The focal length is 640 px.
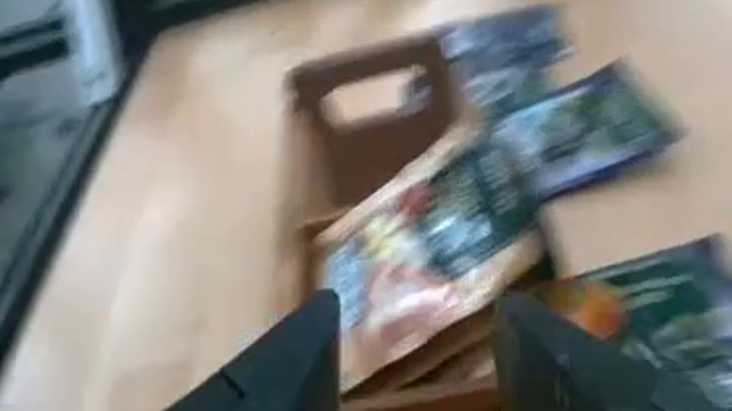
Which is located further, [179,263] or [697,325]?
[179,263]

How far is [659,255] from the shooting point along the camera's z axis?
0.224 m

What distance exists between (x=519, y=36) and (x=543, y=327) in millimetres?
313

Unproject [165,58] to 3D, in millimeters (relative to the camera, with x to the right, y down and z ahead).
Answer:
(-158, -116, 508)

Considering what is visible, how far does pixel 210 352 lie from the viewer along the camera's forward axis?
0.251 m

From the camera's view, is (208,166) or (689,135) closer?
(689,135)

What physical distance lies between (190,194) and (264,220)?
0.059 m

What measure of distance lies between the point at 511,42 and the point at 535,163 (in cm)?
11.9

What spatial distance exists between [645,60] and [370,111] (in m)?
0.143

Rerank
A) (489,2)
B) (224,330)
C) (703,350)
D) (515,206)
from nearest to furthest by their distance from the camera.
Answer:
(515,206), (703,350), (224,330), (489,2)

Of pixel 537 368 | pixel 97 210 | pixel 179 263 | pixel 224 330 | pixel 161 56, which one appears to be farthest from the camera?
pixel 161 56

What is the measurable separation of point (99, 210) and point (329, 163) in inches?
5.94

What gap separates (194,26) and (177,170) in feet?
0.735

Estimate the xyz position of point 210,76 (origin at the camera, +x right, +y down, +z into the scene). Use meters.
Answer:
(-0.110, -0.092, 0.457)

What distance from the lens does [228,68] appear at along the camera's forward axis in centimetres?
45.8

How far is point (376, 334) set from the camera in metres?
0.170

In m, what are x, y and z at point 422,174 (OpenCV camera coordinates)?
(0.017, -0.009, 0.197)

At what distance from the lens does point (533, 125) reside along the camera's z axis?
0.969 feet

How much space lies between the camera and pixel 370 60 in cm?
27.0

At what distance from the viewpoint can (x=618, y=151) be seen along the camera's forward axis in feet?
0.874

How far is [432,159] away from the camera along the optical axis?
0.654 feet

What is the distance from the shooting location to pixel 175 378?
0.246 meters
